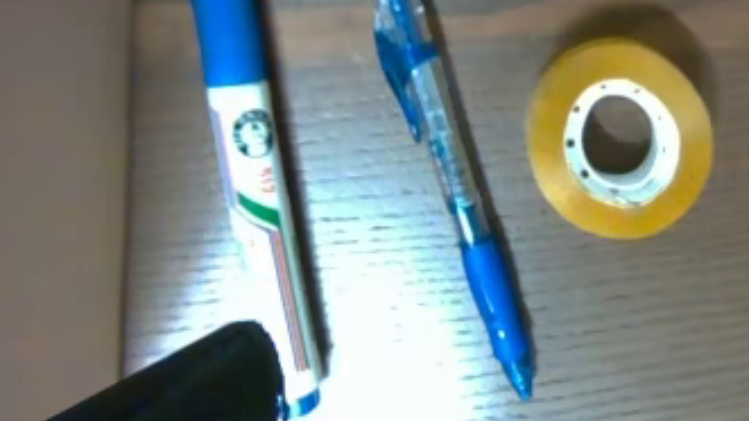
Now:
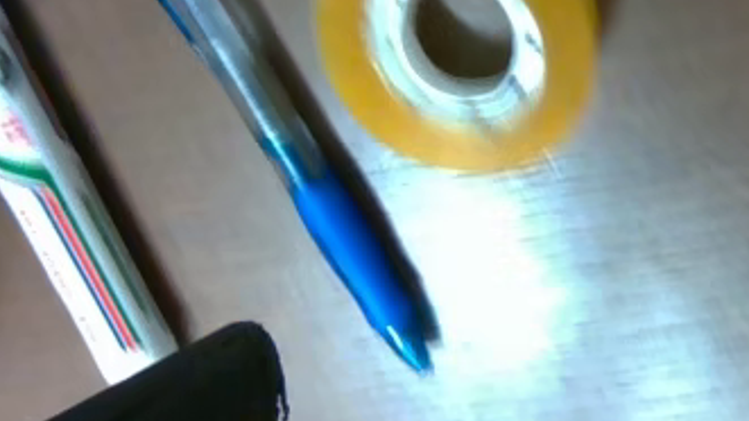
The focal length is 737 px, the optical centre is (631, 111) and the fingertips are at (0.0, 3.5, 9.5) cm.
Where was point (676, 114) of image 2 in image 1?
[746, 209]
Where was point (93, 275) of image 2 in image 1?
[290, 304]
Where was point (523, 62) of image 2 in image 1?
[658, 164]
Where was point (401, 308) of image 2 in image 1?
[523, 346]
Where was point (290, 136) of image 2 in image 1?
[471, 205]
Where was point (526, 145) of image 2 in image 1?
[649, 223]
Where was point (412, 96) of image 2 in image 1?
[583, 181]
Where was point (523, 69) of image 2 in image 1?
[657, 169]
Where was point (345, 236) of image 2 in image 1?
[495, 285]
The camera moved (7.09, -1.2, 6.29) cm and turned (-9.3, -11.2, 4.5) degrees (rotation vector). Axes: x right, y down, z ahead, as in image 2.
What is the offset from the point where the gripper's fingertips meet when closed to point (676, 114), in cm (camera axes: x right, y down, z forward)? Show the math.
Match in image 1: (746, 209)
Lens distortion: small
With the camera's turn undone = (746, 209) rotated by (9.3, 11.2, -4.5) degrees = (902, 75)
Shift in x = 902 - 676 = 226 px
Pixels from centre = 902 - 631 = 271 px
Depth = (focal length × move right - pixels from centre × move ahead) / shift = (737 × 7.09 - 271 × 6.29) / 226 = (5225.33 - 1704.59) / 226 = 3520.74 / 226 = 15.6 cm
Right of the camera = (x - centre x) × depth / focal length = (676 - 631) × 15.6 / 737 = 1.0 cm
Down from the camera = (y - centre y) × depth / focal length = (114 - 111) × 15.6 / 737 = 0.1 cm
From the fingertips = (right, down, depth) - fingertips = (1.0, 0.1, 15.6) - (0.0, 3.5, 9.5) = (1.0, -3.4, 6.1) cm
Would closing now pinch that exact spot? no
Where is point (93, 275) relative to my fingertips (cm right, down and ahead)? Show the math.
Match in image 1: (290, 304)
Lens distortion: small
With the camera's turn undone = (290, 304) rotated by (9.3, 11.2, -4.5) degrees = (469, 190)
Shift in x = 469 - 93 = 376 px
Pixels from centre = 469 - 631 = -162 px
Depth = (focal length × move right - pixels from centre × move ahead) / shift = (737 × 7.09 - (-162) × 6.29) / 376 = (5225.33 - (-1018.98)) / 376 = 6244.31 / 376 = 16.6 cm
Right of the camera ≈ -12.3 cm
Down from the camera ≈ 3.7 cm
From the fingertips = (right, down, depth) - fingertips = (-12.3, 3.7, 16.6) - (0.0, 3.5, 9.5) = (-12.3, 0.2, 7.1) cm
Would closing now pinch that exact spot? no
